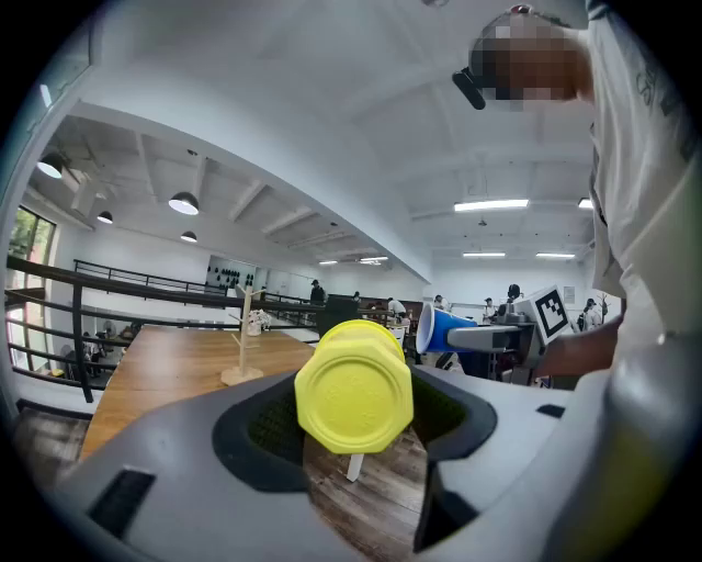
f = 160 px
farther item, point x=374, y=153 vs point x=283, y=210 ... point x=283, y=210
mug tree pixel ... x=242, y=346
point x=231, y=178 distance from viewpoint ... 3.36 m
